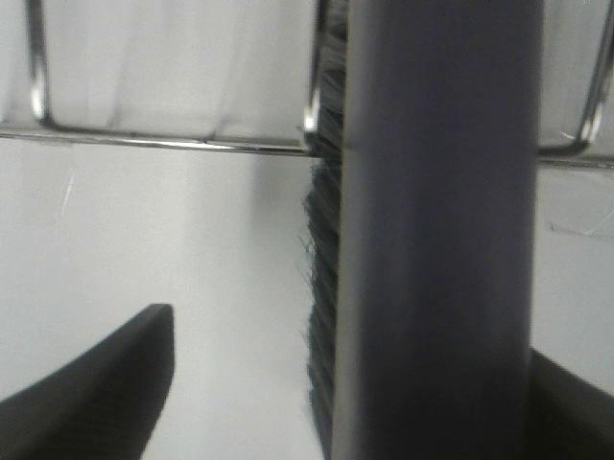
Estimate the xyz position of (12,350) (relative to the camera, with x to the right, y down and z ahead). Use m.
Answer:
(-0.120, 0.056, 0.198)

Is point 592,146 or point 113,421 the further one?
point 592,146

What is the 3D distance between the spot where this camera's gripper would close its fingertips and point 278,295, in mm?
70

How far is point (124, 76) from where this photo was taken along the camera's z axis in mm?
173

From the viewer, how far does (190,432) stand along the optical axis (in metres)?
0.20

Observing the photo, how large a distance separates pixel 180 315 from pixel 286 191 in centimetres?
6.6

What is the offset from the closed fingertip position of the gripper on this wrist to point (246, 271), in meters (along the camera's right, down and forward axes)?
(-0.024, -0.008, 0.068)

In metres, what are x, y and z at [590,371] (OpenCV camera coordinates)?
(0.112, 0.063, 0.193)

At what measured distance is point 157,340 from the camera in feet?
0.34

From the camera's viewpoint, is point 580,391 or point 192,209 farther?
point 192,209

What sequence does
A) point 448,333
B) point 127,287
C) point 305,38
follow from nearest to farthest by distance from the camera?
point 448,333, point 305,38, point 127,287

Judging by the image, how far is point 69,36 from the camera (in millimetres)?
170

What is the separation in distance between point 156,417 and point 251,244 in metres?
0.09

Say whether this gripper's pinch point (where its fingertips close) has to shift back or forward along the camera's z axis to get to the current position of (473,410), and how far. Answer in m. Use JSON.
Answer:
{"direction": "back", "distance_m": 0.049}

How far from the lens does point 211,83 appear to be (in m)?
0.17

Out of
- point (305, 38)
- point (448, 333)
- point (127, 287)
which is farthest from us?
point (127, 287)

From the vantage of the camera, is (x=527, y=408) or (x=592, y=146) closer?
(x=527, y=408)

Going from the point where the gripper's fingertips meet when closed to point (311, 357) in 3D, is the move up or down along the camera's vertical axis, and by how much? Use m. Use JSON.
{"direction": "down", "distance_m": 0.025}

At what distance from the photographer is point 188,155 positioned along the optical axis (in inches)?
7.04

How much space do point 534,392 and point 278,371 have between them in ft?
0.43

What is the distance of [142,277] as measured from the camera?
0.19 metres

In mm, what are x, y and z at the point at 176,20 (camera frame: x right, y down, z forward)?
(-46, -67, 168)

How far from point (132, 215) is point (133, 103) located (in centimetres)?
4.2

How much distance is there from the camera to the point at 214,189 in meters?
0.18

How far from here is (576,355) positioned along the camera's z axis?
0.19 metres

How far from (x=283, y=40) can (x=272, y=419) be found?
5.91 inches

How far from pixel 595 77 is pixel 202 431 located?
0.20 meters
